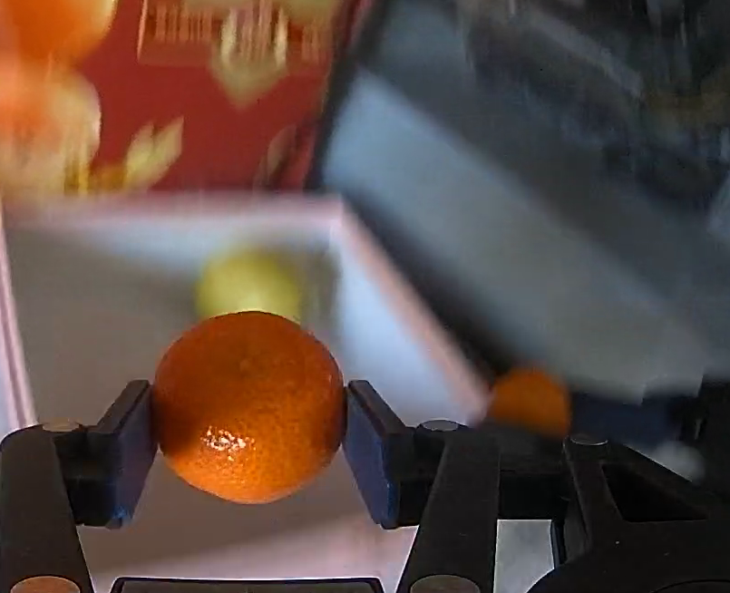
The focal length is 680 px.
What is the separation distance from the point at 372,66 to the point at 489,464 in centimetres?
39.6

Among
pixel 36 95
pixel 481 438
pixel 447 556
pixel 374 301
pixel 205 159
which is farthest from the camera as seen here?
pixel 374 301

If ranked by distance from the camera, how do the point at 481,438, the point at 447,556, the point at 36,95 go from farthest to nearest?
the point at 36,95 → the point at 481,438 → the point at 447,556

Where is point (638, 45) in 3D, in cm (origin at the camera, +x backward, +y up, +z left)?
(-34.6, 13.6, -16.1)

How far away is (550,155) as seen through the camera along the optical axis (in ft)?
1.404

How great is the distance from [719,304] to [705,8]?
0.176 metres

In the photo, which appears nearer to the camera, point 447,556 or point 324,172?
point 447,556

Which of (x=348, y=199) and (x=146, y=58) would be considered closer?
(x=146, y=58)

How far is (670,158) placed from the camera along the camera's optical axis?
446 mm

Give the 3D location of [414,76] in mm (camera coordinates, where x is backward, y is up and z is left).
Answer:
(-456, 152, -38)

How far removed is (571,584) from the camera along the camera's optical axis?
0.216 feet

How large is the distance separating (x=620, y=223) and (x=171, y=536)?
0.968ft

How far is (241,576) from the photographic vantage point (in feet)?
0.680

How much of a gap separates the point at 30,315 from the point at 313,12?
0.217 metres

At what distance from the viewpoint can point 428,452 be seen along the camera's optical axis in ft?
0.353

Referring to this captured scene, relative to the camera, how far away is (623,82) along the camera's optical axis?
1.175 ft

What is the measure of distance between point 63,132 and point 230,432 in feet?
0.759

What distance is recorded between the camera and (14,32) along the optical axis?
0.841 feet

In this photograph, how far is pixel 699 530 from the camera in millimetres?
73

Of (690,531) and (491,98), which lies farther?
(491,98)

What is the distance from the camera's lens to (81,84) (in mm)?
285

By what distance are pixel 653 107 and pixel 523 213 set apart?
0.324 ft

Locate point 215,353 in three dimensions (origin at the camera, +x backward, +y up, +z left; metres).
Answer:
(-0.130, -0.011, 0.029)
